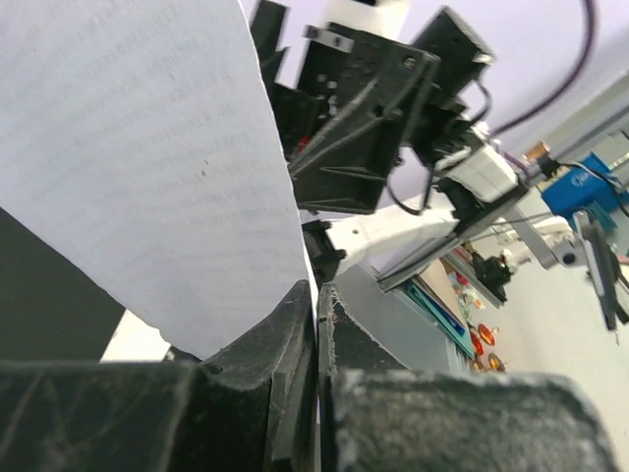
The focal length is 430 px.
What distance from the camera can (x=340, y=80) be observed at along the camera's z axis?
28.1cm

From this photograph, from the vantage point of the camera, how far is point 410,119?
0.25 metres

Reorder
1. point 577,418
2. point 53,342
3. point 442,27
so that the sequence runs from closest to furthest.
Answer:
1. point 577,418
2. point 442,27
3. point 53,342

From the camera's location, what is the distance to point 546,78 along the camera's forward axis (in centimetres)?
76.0

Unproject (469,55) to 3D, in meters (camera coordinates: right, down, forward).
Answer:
(0.114, -0.133, 0.309)

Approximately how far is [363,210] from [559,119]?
71.0cm

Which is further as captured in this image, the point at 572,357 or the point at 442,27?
the point at 572,357

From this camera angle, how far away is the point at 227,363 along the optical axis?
3.05 inches

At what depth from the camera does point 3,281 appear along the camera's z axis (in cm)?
40.5

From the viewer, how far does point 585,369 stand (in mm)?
2286

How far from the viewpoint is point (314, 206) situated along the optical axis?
253 mm

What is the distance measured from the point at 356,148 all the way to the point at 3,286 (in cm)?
36.0

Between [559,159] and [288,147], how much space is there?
60.1 cm

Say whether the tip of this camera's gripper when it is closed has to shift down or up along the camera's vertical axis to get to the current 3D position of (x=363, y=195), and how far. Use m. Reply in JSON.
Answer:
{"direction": "up", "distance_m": 0.045}

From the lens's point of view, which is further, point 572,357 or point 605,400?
point 572,357

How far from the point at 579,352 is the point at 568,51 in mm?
2208

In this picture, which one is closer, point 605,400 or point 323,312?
point 323,312

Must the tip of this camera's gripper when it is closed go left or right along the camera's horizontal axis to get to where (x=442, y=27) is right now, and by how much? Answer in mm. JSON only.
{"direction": "right", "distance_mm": 94}

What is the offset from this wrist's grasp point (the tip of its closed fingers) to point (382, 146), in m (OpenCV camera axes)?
(0.041, -0.074, 0.113)

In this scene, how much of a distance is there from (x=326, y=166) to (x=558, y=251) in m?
0.72

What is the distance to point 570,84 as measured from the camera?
0.76 meters

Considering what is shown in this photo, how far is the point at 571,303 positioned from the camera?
8.599 ft

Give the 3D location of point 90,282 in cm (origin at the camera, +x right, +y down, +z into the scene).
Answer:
(-23.9, 5.0, 46.3)

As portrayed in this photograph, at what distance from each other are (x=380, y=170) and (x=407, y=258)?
0.64 meters

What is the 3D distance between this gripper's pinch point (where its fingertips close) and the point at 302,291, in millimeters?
24

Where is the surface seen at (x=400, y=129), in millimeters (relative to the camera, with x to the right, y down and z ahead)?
(52, -64, 255)

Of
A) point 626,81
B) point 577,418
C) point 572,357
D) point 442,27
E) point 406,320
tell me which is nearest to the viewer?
point 577,418
